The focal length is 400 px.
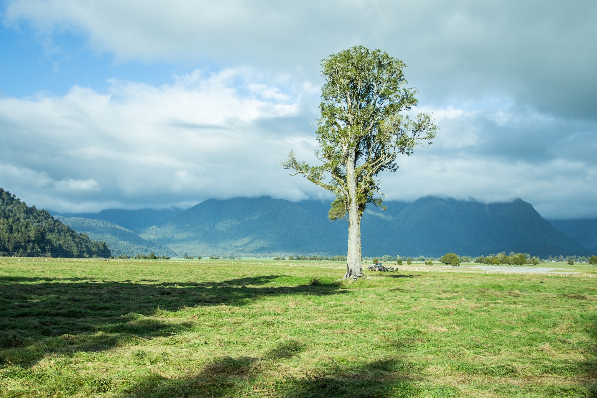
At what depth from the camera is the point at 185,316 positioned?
15.1m

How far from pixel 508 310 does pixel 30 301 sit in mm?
20922

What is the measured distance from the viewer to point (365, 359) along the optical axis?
928 centimetres

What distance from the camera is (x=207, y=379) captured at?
747cm

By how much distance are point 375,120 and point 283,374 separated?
29062mm

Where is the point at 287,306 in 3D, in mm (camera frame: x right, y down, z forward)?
(-495, 4843, 18206)

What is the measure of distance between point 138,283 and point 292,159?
15.4 m

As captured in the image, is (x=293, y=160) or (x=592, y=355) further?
(x=293, y=160)

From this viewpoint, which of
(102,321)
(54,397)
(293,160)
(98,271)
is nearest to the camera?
(54,397)

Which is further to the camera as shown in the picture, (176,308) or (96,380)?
(176,308)

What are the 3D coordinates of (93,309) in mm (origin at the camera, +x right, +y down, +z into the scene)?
(-8473, 4552, 16665)

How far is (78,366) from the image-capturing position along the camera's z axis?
26.3ft

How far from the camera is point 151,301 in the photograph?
64.7ft

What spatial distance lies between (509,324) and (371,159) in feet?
72.1

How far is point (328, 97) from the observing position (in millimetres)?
35020

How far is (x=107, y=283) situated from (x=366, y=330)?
23796 millimetres

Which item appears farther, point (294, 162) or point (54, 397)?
point (294, 162)

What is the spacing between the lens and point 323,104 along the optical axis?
35005 millimetres

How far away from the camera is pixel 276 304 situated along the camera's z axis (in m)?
18.9

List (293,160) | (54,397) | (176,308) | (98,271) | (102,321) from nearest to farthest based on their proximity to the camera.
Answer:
(54,397), (102,321), (176,308), (293,160), (98,271)

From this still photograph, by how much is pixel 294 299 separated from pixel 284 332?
848 cm

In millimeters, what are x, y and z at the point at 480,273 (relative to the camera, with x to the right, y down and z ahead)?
(23448, 9549, 52041)

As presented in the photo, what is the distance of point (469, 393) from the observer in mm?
6988
